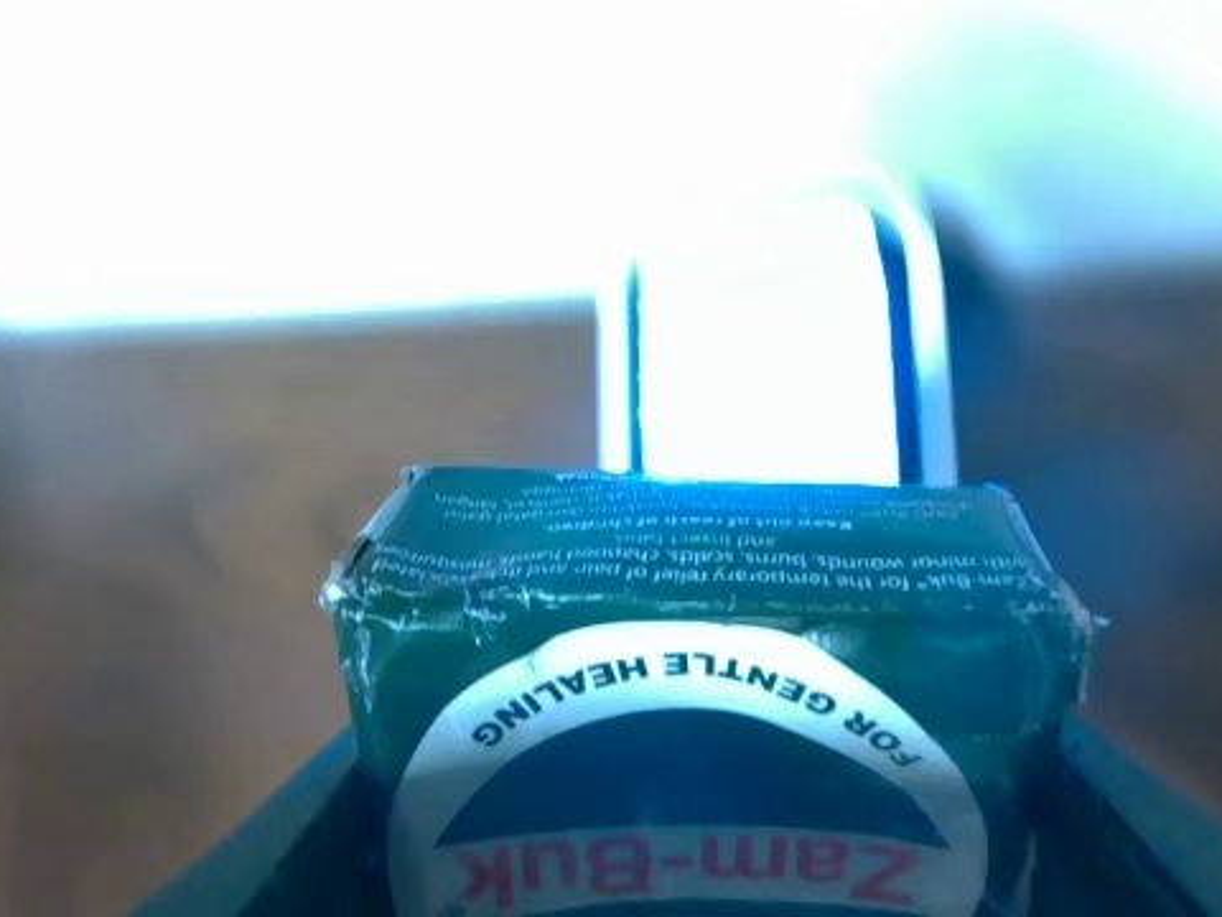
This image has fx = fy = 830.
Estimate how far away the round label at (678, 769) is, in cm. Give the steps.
Actual size ≈ 4.5 cm
Edges: (406, 769), (958, 769)
Apparent size = 958 - 406 = 552 px
Distance = focal length * actual size / apparent size = 830 * 4.5 / 552 = 6.8 cm
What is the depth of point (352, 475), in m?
0.343
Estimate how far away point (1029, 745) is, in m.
0.066
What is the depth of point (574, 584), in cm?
6.6
